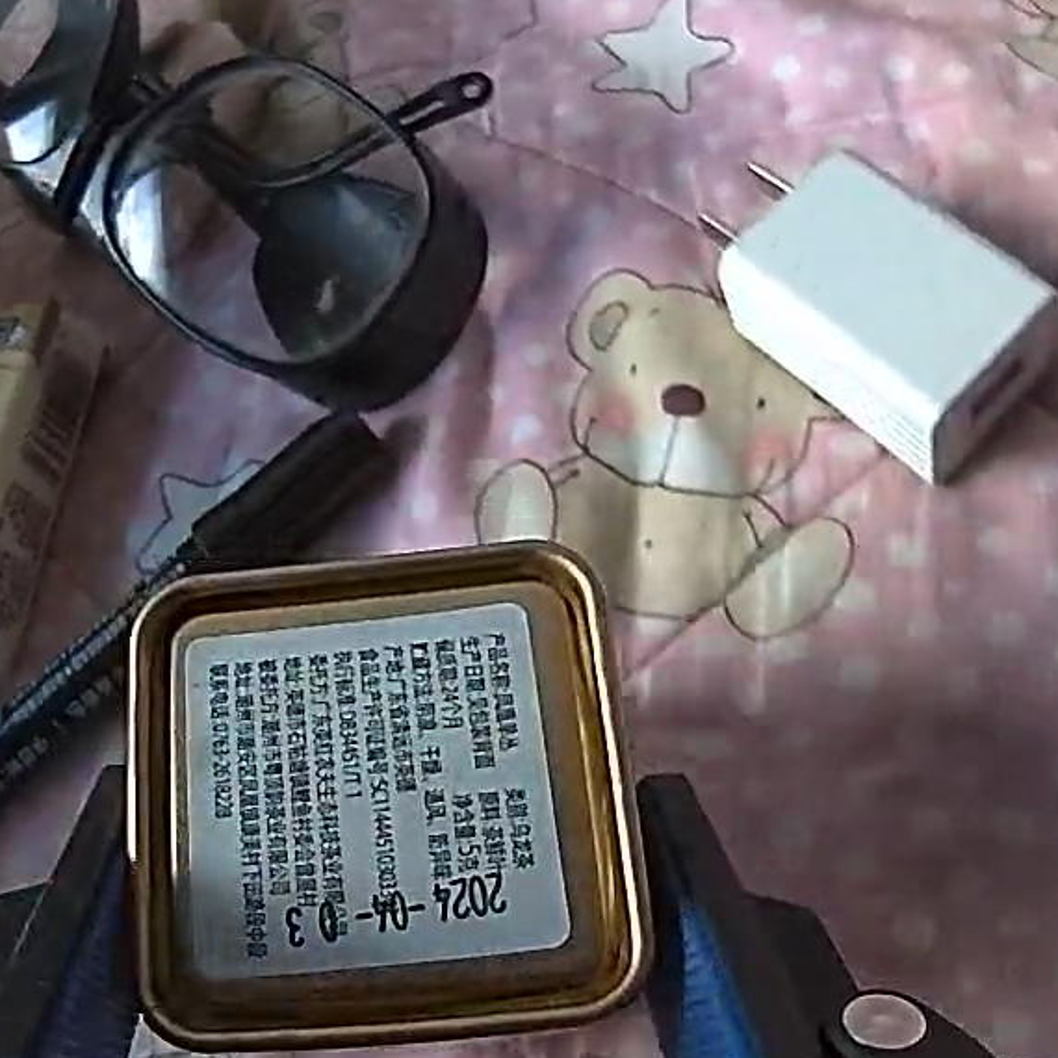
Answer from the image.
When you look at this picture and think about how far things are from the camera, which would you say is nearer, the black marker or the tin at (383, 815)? tin
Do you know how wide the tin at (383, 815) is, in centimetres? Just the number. 4.6
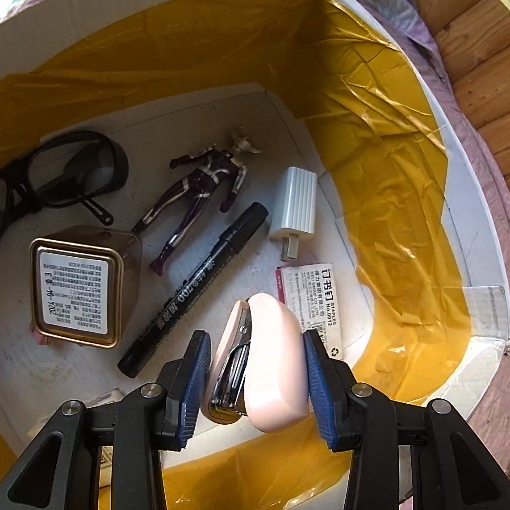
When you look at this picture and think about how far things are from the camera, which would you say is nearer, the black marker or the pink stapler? pink stapler
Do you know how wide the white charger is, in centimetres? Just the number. 2.6
